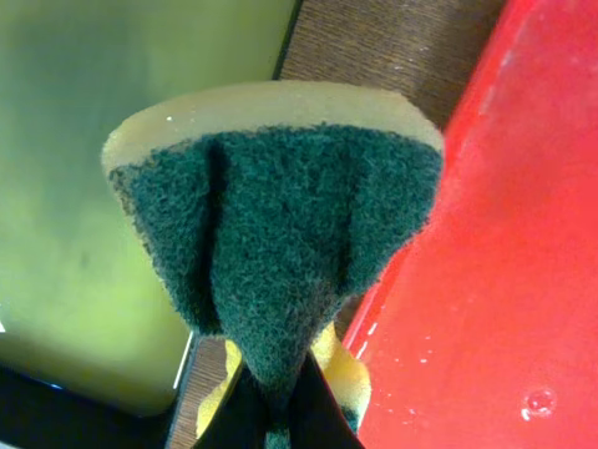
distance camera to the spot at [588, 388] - 8 in
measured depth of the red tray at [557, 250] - 7 in
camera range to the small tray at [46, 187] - 7 in
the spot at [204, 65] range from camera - 7 in
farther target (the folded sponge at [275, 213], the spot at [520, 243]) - the spot at [520, 243]
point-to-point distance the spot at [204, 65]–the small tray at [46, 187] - 4 in
